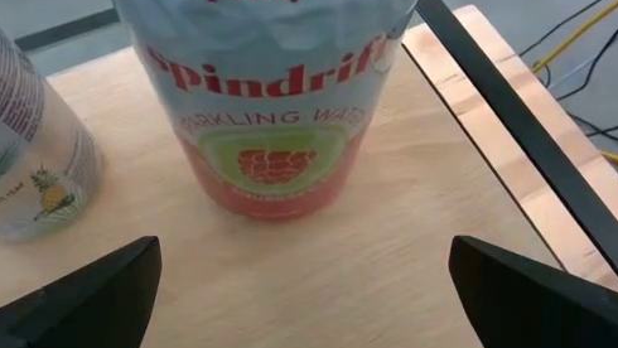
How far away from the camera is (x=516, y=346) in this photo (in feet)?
0.280

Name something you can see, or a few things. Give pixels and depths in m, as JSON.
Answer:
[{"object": "pink Spindrift can", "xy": [276, 83], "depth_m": 0.079}]

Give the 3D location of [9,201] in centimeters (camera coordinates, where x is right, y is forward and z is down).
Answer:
(-9.3, 11.9, 0.8)

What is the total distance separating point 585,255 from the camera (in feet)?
0.529

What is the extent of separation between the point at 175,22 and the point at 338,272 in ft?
0.368

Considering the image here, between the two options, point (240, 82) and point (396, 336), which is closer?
point (240, 82)

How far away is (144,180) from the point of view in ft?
0.534

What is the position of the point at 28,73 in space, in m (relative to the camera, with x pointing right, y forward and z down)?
(-0.082, 0.114, -0.030)

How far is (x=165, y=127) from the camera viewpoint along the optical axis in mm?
173

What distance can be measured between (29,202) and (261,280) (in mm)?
83

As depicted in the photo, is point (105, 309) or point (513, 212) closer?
point (105, 309)

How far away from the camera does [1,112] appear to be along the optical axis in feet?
0.333

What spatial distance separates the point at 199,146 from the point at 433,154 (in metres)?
0.106

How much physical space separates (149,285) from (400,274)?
0.312 ft

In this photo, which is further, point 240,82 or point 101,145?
point 101,145

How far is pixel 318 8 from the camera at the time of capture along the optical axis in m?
0.068

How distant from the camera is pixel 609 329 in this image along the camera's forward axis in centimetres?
6.5

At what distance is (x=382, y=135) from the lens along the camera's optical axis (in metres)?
0.178
